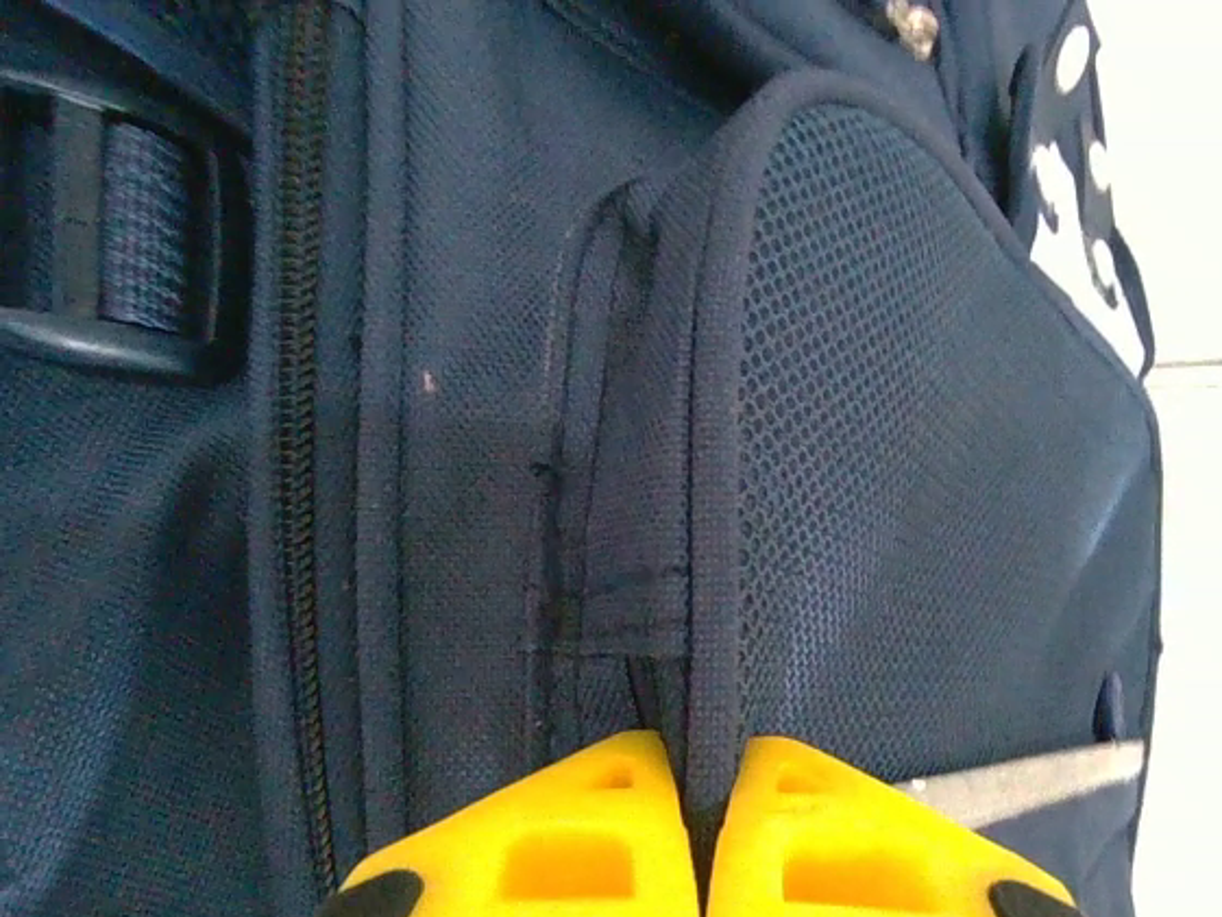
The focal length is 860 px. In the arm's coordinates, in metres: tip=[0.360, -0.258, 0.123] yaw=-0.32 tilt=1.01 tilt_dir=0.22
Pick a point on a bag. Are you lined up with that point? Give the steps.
Bag: pixel (510, 382)
Spot straight below the gripper: (575, 747)
Gap right in the picture ≈ -0.001 m
Gap up in the picture ≈ 0.046 m
Picture right, in the arm's axes = (cos(yaw), sin(yaw)) = (cos(-0.32), sin(-0.32)) = (0.949, -0.315)
Picture up, in the arm's axes = (-sin(yaw), cos(yaw)) = (0.315, 0.949)
Move = gap right × picture right + gap up × picture up = -0.001 × (0.949, -0.315) + 0.046 × (0.315, 0.949) = (0.014, 0.044) m
New position = tip + move = (0.360, -0.258) + (0.014, 0.044) = (0.374, -0.214) m
Distance to move = √(0.014² + 0.044²) = 0.046 m
Lined up (within 0.02 m)? 0.046 ≥ 0.02, so no
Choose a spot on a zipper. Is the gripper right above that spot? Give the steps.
Zipper: pixel (297, 521)
Spot straight below the gripper: (575, 747)
Gap right in the picture ≈ -0.023 m
Gap up in the picture ≈ 0.028 m
Picture right, in the arm's axes = (cos(yaw), sin(yaw)) = (cos(-0.32), sin(-0.32)) = (0.949, -0.315)
Picture up, in the arm's axes = (-sin(yaw), cos(yaw)) = (0.315, 0.949)
Move = gap right × picture right + gap up × picture up = -0.023 × (0.949, -0.315) + 0.028 × (0.315, 0.949) = (-0.013, 0.034) m
New position = tip + move = (0.360, -0.258) + (-0.013, 0.034) = (0.347, -0.224) m
Distance to move = √((-0.013)² + 0.034²) = 0.036 m
Lined up (within 0.02 m)? 0.036 ≥ 0.02, so no
